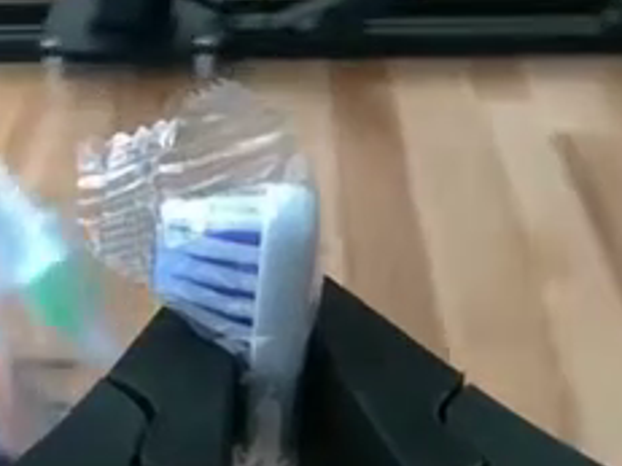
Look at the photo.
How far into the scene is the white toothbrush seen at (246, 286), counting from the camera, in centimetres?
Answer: 8.5
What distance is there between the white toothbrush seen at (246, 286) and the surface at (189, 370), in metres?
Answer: 0.011
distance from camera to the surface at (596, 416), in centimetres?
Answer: 40.5
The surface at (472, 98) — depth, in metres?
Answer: 0.590
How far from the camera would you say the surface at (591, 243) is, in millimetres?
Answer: 490
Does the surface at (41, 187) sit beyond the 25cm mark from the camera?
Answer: Yes.
